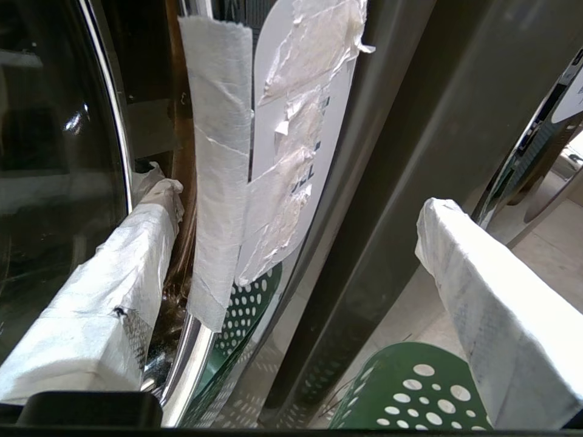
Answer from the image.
please estimate depth for the surface at (466,100)
No need to be exact.
approximately 0.24 meters
I'd like to know the distance between the surface at (432,93) and the surface at (463,102). No need to be exact.
approximately 0.02 meters
How far is the surface at (463,102) from me, looking through this camera? No need to be exact.
approximately 0.24 meters
Can you estimate how far the surface at (499,59) is from the surface at (457,108)? No need to be exact.
approximately 0.03 meters
What distance is the surface at (432,93) from the camera at? No need to be exact.
approximately 0.23 meters
